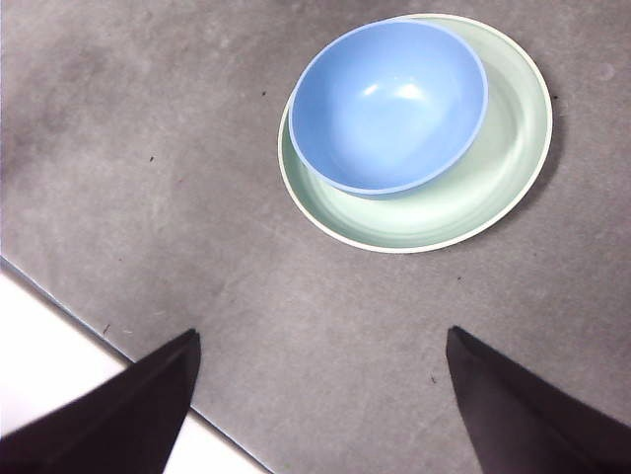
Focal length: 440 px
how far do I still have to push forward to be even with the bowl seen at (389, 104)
28.9 centimetres
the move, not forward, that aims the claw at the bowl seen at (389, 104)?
Right 5.6 centimetres, then up 3.9 centimetres
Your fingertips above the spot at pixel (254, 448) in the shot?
Yes
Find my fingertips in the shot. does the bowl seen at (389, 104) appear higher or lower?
Higher
